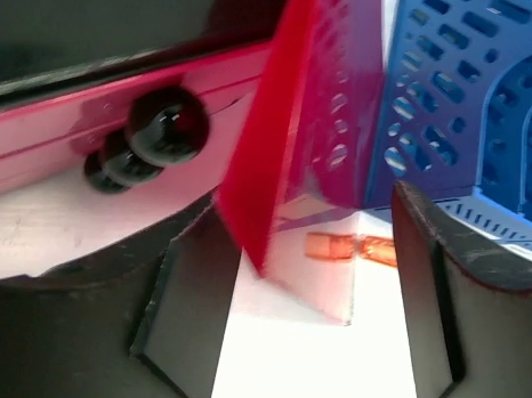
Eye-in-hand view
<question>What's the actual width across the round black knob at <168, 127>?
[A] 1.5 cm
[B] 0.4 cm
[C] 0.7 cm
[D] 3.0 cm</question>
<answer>[D]</answer>
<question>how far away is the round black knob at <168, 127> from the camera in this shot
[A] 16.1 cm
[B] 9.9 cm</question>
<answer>[A]</answer>
